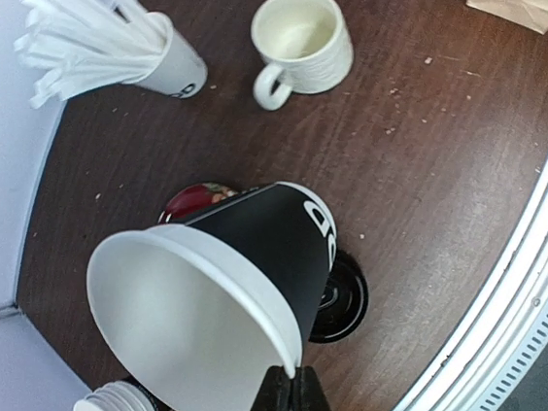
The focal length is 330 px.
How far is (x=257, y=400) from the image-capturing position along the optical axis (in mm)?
71

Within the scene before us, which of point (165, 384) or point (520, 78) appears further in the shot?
point (520, 78)

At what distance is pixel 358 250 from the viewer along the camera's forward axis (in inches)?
14.10

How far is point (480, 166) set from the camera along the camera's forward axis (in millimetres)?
316

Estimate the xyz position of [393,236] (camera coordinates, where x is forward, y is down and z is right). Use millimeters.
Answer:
(346, 34, 133)

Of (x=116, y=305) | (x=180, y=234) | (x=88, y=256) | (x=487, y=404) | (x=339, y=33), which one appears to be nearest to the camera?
(x=180, y=234)

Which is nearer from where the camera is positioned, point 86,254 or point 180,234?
point 180,234

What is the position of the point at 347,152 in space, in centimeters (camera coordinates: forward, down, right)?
(36.1, -6.1, 8.3)

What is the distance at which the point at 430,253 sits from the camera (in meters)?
0.334

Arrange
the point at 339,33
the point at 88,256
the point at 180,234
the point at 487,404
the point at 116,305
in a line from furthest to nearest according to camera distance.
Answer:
1. the point at 88,256
2. the point at 487,404
3. the point at 339,33
4. the point at 116,305
5. the point at 180,234

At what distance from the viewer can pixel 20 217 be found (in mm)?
542

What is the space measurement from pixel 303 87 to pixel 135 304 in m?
0.299

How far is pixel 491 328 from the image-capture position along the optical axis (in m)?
0.308

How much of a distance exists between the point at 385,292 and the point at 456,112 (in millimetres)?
224

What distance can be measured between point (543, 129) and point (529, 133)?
23 mm

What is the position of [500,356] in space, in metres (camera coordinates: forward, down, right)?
(0.301, 0.183, 0.274)

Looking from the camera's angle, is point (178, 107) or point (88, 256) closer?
point (178, 107)

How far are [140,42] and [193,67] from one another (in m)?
0.080

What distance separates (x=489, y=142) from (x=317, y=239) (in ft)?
0.965

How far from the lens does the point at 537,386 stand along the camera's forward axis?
0.281 meters

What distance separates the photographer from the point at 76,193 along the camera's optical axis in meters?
0.488

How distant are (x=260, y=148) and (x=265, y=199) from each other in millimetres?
257

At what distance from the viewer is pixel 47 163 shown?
518 millimetres
